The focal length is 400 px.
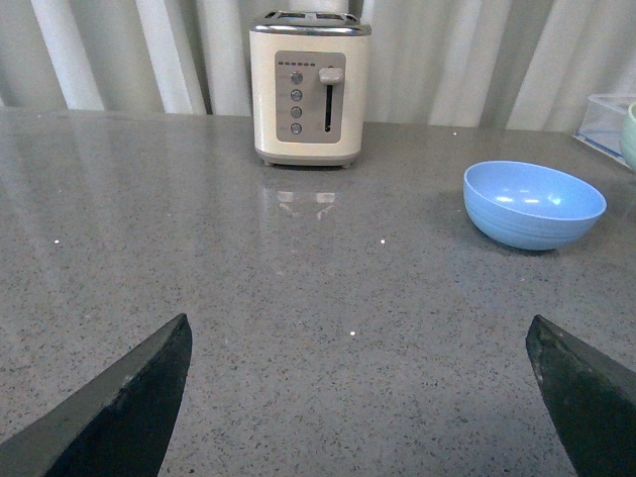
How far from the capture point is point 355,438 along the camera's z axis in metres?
0.229

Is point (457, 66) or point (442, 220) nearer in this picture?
point (442, 220)

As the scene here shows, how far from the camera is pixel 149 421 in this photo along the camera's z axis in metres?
0.079

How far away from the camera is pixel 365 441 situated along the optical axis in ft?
0.747

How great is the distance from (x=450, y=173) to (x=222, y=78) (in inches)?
17.81

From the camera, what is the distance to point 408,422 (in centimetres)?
23.8

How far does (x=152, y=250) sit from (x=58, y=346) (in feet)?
0.424

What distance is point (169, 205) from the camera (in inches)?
18.51

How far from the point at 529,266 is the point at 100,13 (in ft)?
2.639

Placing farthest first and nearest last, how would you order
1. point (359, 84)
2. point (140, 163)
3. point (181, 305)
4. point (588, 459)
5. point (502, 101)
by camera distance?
point (502, 101) > point (140, 163) > point (359, 84) > point (181, 305) > point (588, 459)

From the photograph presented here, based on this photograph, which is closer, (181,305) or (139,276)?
(181,305)

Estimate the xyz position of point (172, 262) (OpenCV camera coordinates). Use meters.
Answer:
(-0.135, 0.022, 0.372)

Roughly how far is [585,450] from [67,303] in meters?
0.349

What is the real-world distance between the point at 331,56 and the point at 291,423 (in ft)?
1.324

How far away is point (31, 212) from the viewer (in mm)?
445

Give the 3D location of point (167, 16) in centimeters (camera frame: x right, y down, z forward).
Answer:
(-25.5, -37.4, 67.9)

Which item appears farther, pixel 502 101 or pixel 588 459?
pixel 502 101

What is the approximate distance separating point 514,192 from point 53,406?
1.551 ft

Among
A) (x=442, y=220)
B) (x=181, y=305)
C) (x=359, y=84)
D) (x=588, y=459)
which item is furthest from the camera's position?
(x=359, y=84)

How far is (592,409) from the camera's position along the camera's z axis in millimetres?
79

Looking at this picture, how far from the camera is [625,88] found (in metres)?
0.741

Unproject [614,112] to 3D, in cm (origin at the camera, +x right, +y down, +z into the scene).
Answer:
(49.1, -20.8, 66.4)

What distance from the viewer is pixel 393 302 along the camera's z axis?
1.093 feet
